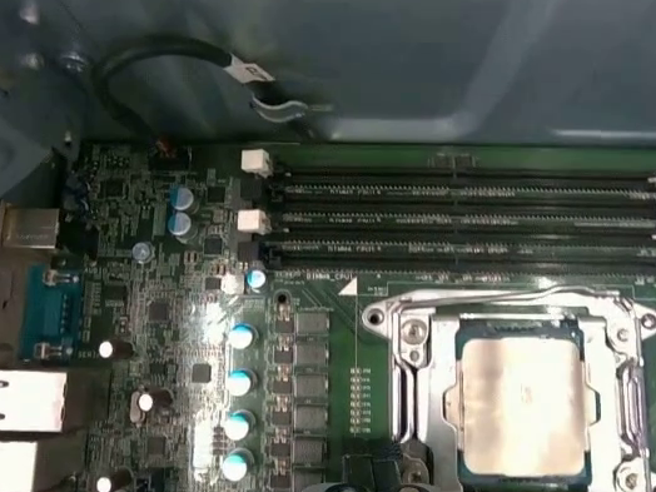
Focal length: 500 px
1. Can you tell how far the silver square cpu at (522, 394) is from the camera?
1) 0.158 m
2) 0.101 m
1)
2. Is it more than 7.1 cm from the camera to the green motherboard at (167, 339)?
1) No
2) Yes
2)
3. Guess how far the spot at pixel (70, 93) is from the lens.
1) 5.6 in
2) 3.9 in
1)
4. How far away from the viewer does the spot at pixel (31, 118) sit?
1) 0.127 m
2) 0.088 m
1)
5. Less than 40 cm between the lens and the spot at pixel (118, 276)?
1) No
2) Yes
2)
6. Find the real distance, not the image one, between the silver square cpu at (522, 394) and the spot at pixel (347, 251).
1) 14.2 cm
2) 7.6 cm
2)
